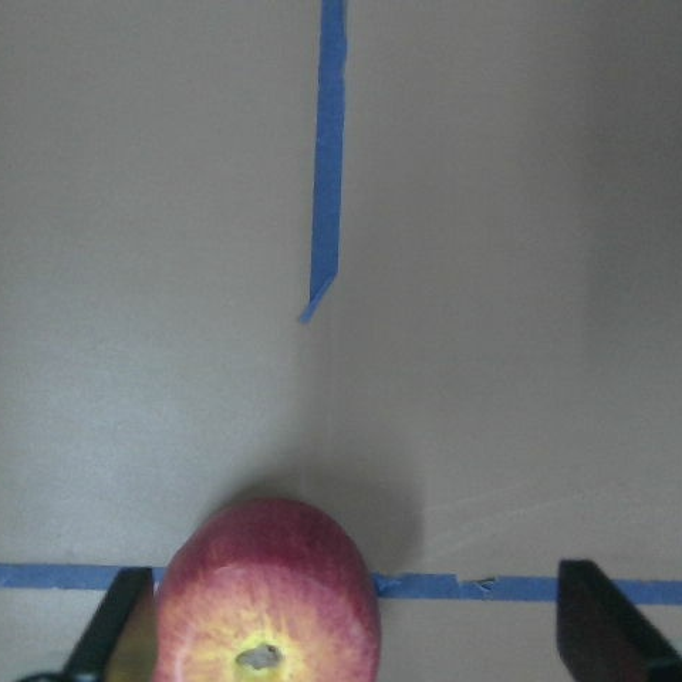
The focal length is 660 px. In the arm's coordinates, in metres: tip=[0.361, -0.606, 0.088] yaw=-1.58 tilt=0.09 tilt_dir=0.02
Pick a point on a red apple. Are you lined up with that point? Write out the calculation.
Red apple: pixel (269, 598)
Where the gripper would land: (336, 490)
Gap right in the image ≈ -0.023 m
Gap up in the image ≈ -0.018 m
Image right, in the arm's axes = (cos(yaw), sin(yaw)) = (cos(-1.58), sin(-1.58)) = (-0.009, -1.000)
Image up, in the arm's axes = (-sin(yaw), cos(yaw)) = (1.000, -0.009)
Move = gap right · image right + gap up · image up = -0.023 · (-0.009, -1.000) + (-0.018) · (1.000, -0.009) = (-0.018, 0.023) m
New position = tip + move = (0.361, -0.606) + (-0.018, 0.023) = (0.343, -0.583) m
Length of the move = √((-0.018)² + 0.023²) = 0.029 m
Lined up (within 0.02 m)? 0.029 ≥ 0.02, so no
